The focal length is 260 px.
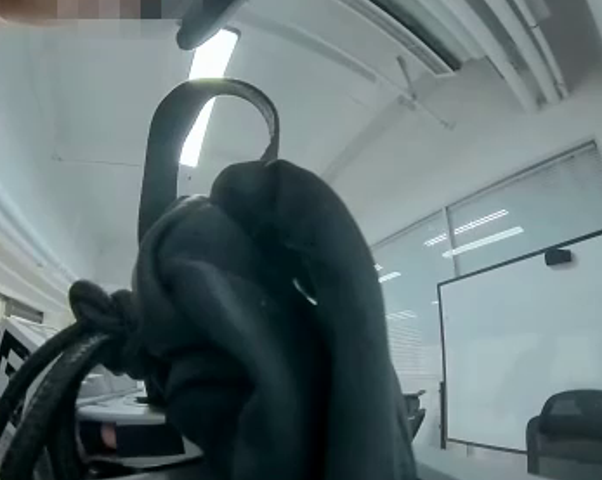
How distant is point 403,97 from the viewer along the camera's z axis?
94.54 inches

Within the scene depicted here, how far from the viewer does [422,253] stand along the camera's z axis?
1973 millimetres

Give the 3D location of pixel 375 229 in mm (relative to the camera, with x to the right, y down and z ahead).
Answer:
(731, -119, 2562)

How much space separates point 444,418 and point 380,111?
102.48 inches

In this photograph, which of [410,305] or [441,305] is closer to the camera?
[441,305]

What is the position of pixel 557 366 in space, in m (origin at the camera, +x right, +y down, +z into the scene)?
(1.049, 0.456, 0.676)

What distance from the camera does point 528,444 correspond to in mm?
605

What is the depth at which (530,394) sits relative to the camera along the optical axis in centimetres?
73.7

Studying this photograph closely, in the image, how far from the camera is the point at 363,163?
300.5cm

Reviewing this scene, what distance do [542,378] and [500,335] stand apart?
28.8 centimetres

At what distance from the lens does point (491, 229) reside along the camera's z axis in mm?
1492

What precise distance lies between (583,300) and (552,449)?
24.72 inches

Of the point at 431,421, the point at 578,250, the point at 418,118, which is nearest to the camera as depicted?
the point at 578,250

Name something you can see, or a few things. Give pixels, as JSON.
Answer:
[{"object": "bag", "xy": [288, 387]}]

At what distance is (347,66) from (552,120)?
5.170 ft

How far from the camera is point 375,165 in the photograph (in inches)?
109.70

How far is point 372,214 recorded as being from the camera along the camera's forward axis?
266.9cm

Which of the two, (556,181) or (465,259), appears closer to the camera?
(556,181)
